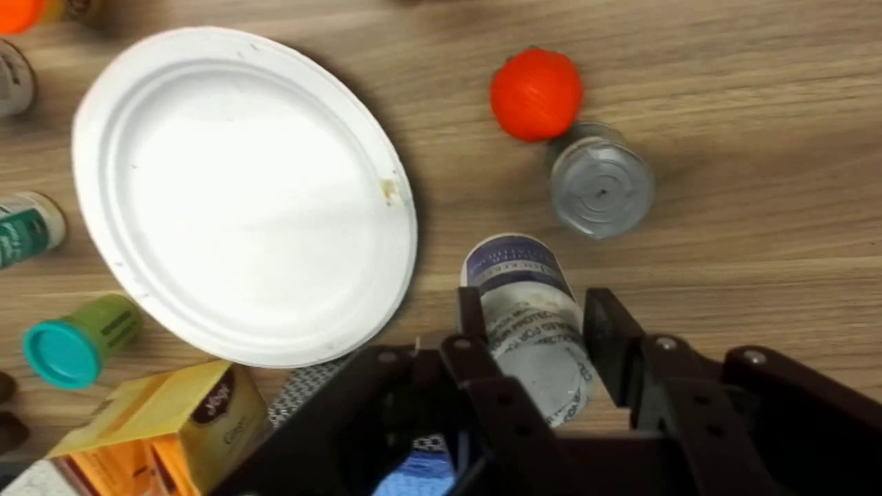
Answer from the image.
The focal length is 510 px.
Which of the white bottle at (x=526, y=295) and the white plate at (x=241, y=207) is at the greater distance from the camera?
The white plate
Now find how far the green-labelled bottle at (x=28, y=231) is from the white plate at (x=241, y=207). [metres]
About 0.138 metres
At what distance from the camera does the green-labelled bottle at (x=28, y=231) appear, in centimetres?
About 32.8 centimetres
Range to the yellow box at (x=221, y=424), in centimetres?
About 34.2 centimetres
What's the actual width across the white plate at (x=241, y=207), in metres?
About 0.218 metres
